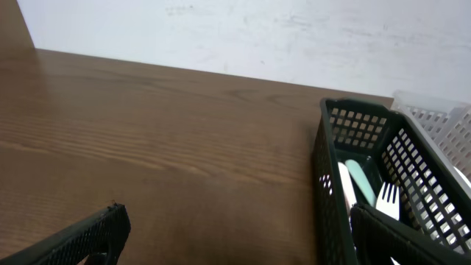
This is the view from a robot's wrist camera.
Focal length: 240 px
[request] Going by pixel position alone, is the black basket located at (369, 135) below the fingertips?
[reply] No
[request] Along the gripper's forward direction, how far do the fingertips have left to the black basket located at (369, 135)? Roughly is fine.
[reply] 26cm
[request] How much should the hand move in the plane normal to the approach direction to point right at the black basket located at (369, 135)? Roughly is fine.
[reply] Right by 21cm / down by 9cm
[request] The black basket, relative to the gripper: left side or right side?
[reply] Right
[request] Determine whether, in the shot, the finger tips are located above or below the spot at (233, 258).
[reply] Above
